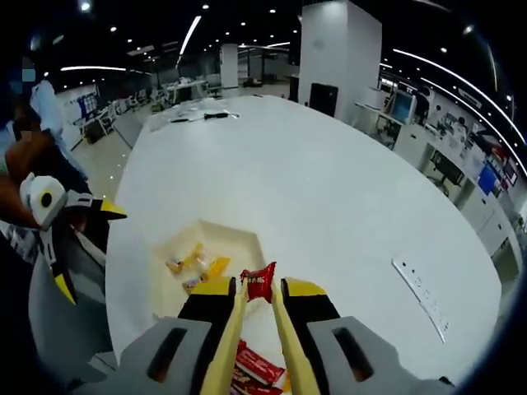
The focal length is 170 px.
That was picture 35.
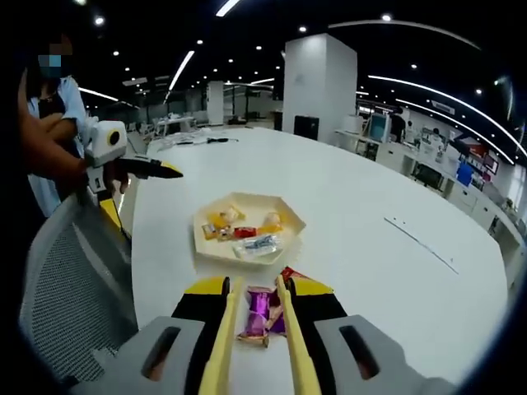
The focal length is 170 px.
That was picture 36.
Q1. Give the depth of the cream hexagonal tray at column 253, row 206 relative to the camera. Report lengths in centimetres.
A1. ~41.0 centimeters.

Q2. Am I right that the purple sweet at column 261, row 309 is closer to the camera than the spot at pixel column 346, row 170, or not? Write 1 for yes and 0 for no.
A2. 1

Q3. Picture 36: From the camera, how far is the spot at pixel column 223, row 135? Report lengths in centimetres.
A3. ~130.0 centimeters.

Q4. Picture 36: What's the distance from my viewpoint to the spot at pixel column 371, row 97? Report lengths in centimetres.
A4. ~466.9 centimeters.

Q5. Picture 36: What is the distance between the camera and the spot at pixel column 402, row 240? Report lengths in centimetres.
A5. ~31.1 centimeters.

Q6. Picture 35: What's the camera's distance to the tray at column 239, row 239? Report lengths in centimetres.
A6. ~31.2 centimeters.

